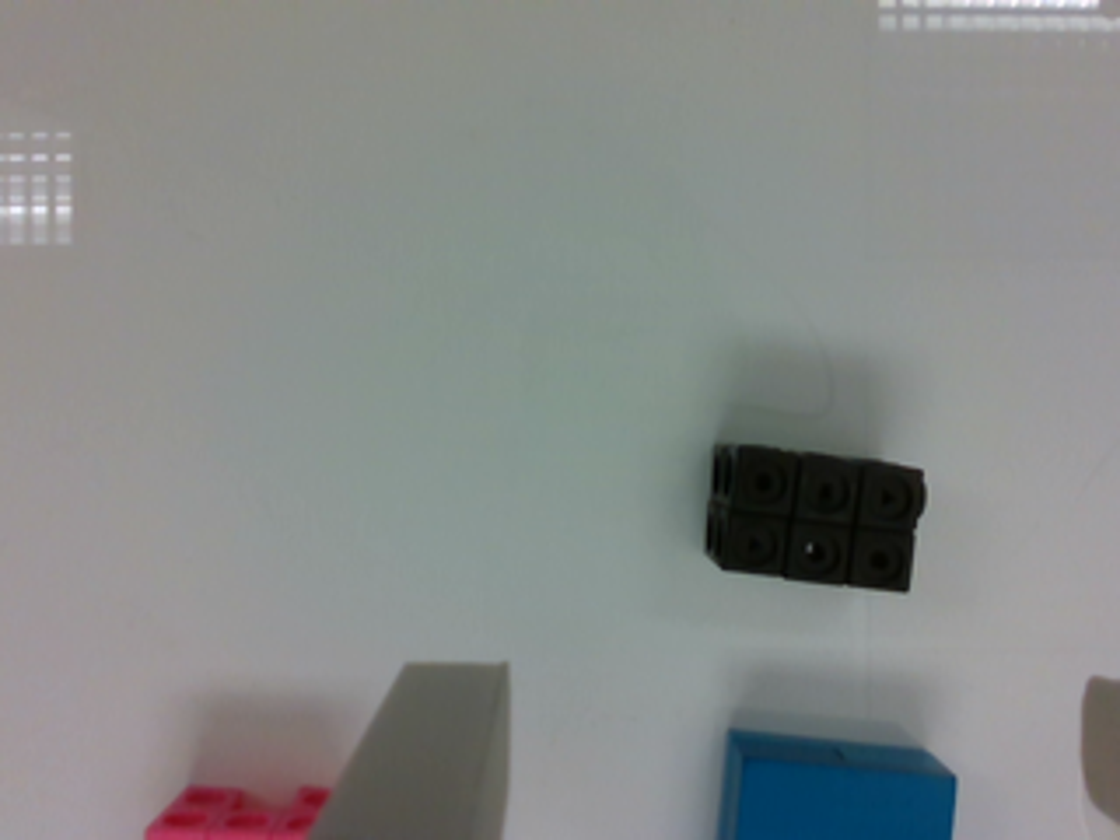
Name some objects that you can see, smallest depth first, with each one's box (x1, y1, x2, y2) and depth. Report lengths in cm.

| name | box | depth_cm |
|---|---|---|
| black plastic block | [794, 455, 861, 525] | 33.7 |
| black plastic block | [732, 448, 798, 518] | 33.7 |
| black plastic block | [858, 462, 928, 532] | 33.8 |
| black plastic block | [724, 511, 788, 578] | 33.8 |
| black plastic block | [847, 528, 914, 592] | 33.8 |
| black plastic block | [784, 522, 850, 584] | 34.1 |
| blue block | [718, 732, 956, 840] | 34.6 |
| pink plastic block | [172, 784, 245, 812] | 36.2 |
| pink plastic block | [294, 788, 329, 812] | 36.5 |

